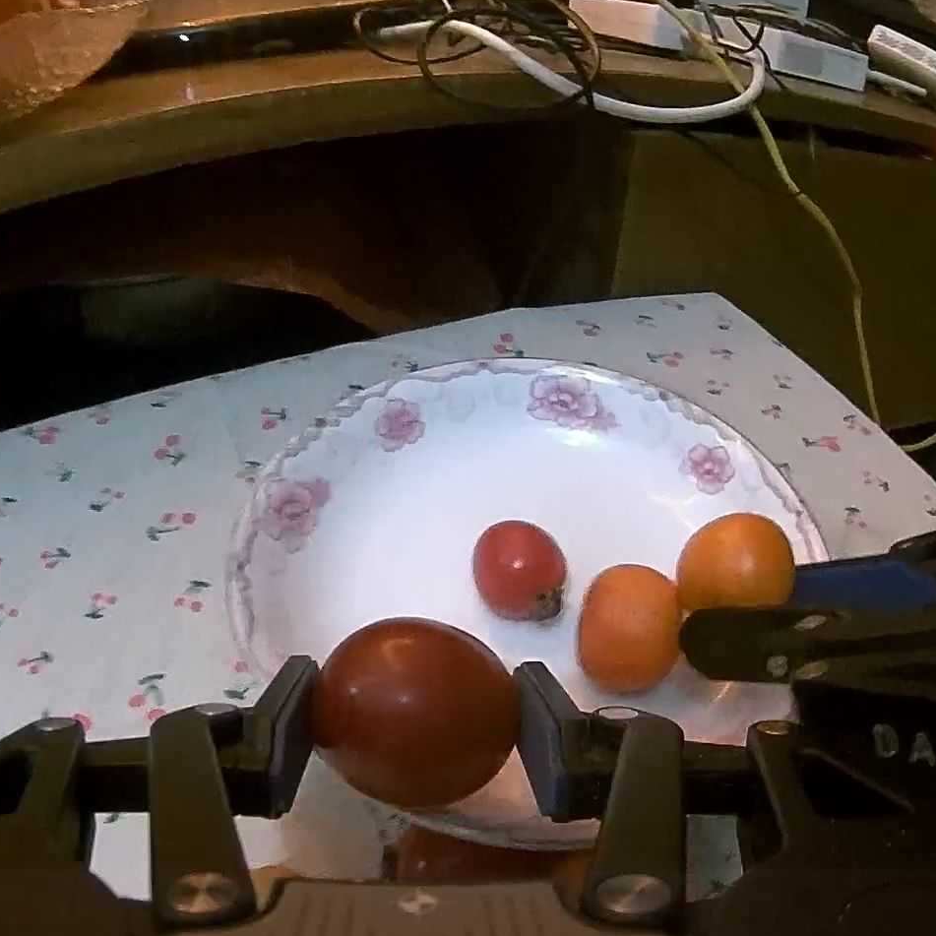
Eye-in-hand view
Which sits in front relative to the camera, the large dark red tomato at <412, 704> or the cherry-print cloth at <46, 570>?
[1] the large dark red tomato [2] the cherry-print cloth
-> [1]
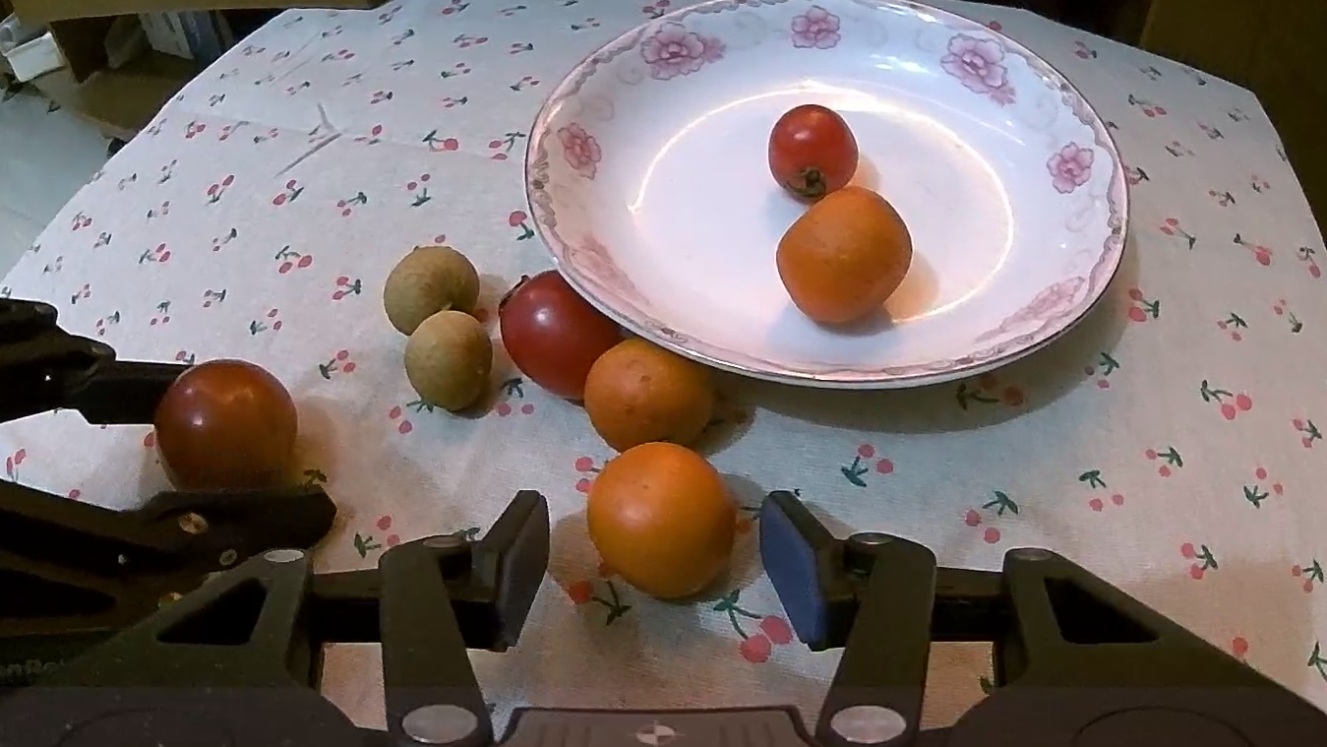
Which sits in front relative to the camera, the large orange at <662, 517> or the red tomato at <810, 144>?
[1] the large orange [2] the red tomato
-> [1]
